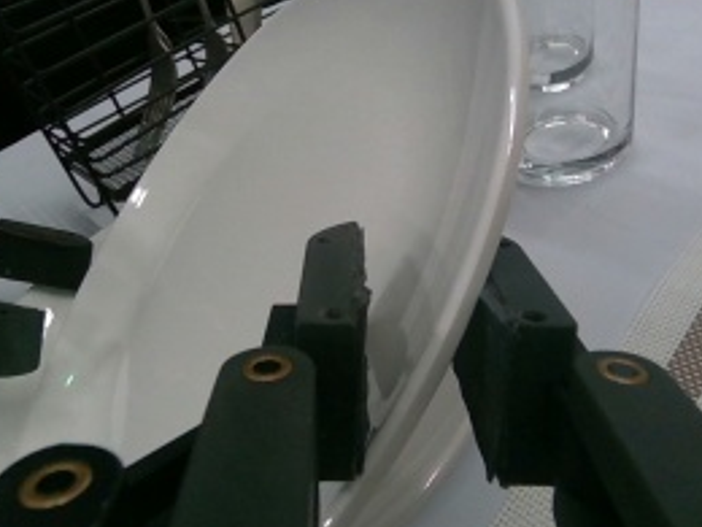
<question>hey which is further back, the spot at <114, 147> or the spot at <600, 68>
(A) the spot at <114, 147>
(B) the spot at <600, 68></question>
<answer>(A) the spot at <114, 147></answer>
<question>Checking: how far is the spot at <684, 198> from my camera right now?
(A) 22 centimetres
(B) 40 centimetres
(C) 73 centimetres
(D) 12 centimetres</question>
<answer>(A) 22 centimetres</answer>
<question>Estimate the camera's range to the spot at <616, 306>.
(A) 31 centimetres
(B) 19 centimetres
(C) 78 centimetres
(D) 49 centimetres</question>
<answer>(B) 19 centimetres</answer>
